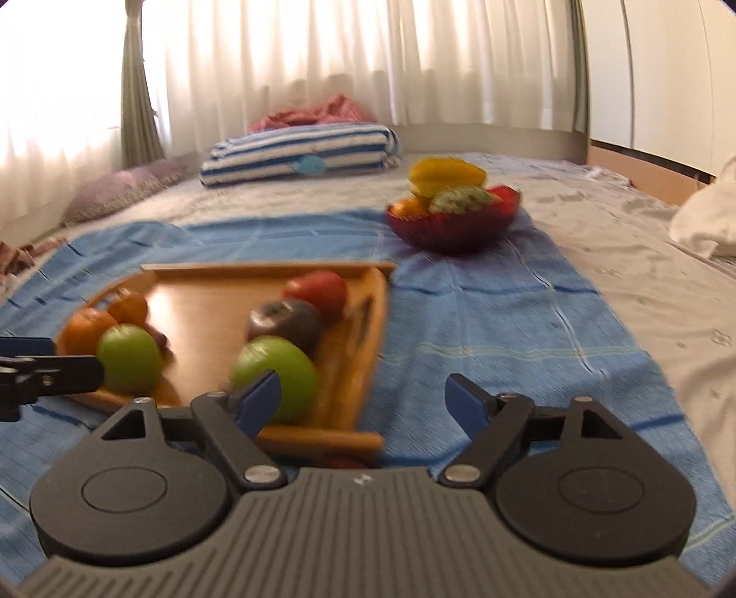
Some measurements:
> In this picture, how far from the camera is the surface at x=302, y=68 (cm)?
Its depth is about 139.2 centimetres.
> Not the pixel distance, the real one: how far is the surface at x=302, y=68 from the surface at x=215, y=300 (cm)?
I get 149.6 centimetres.
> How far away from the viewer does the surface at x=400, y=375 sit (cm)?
Its depth is about 26.0 centimetres.
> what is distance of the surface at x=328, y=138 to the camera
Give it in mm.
I'd say 1027 millimetres.
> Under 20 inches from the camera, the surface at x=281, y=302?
yes
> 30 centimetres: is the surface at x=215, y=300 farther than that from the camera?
yes
